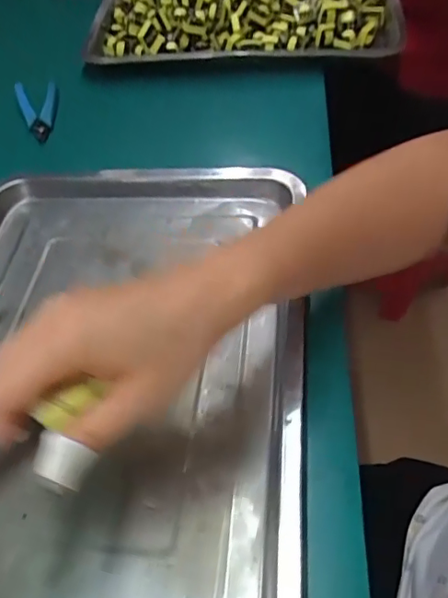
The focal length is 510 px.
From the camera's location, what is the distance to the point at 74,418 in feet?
0.754

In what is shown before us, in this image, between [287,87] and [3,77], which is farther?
[3,77]

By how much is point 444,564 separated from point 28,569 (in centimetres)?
28.7

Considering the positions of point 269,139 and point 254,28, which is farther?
point 269,139

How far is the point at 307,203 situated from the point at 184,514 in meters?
0.195

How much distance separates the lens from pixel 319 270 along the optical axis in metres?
0.316

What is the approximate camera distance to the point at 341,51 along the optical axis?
1.987 ft

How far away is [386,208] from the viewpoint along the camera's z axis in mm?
342

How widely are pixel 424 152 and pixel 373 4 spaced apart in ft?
1.273

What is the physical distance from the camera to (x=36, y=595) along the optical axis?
263 millimetres

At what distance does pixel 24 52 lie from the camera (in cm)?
106.4

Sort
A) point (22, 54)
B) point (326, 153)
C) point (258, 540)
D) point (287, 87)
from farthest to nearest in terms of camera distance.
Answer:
point (22, 54)
point (326, 153)
point (287, 87)
point (258, 540)

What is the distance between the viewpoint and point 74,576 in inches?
10.56

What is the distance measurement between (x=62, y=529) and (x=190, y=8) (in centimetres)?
61.6

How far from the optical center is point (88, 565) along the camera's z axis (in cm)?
27.1

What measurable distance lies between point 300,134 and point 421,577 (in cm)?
52.6

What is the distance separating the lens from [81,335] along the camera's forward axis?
0.730 ft

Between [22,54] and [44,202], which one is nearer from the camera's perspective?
[44,202]

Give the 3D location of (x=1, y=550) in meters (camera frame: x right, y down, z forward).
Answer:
(-0.126, 0.143, 0.279)

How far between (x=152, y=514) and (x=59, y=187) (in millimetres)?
322

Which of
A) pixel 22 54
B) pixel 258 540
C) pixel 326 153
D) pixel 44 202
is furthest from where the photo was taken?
pixel 22 54

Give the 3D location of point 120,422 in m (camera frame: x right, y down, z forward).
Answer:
(-0.048, 0.057, 0.230)

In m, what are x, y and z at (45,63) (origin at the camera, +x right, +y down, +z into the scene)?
(-0.369, -0.483, 1.083)
